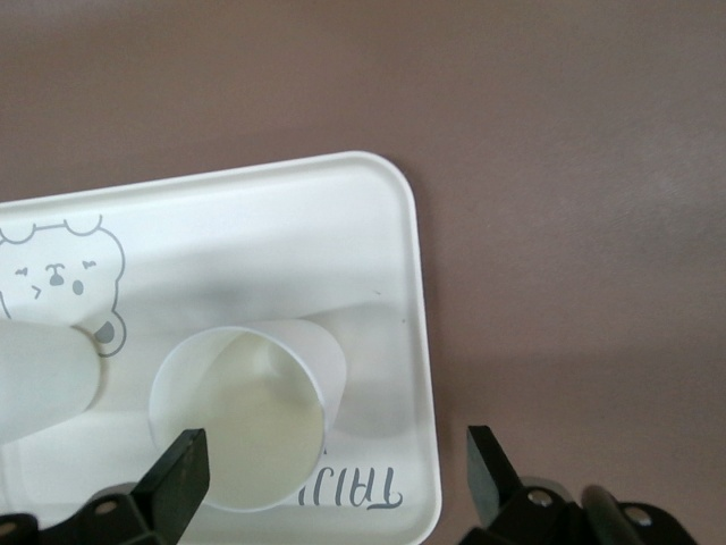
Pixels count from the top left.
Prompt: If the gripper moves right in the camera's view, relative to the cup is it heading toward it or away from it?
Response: away from it

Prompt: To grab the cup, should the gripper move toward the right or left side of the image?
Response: left

